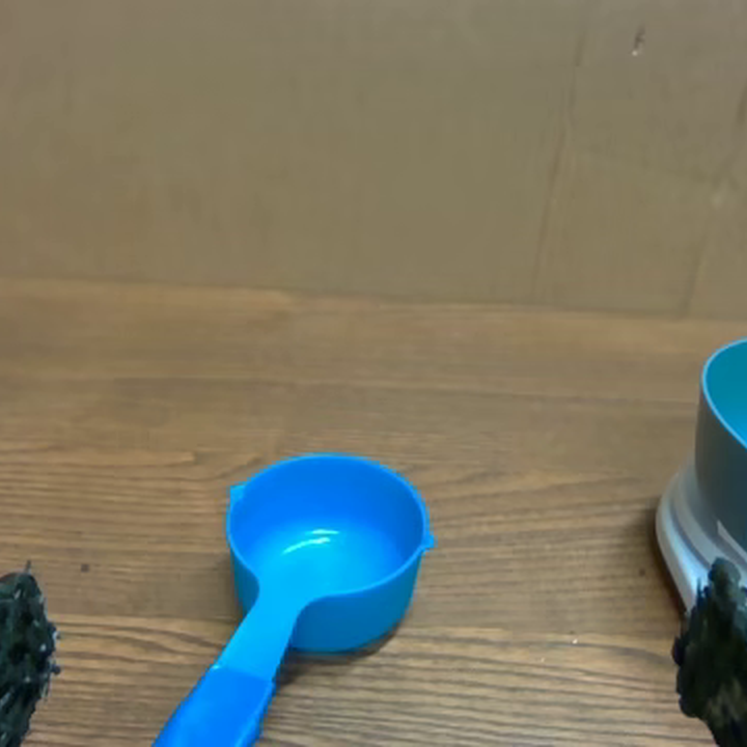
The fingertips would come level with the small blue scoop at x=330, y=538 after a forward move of 19 cm.
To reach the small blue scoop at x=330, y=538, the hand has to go left.
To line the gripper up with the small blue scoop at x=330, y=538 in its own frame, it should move 2 cm to the left and 15 cm down.
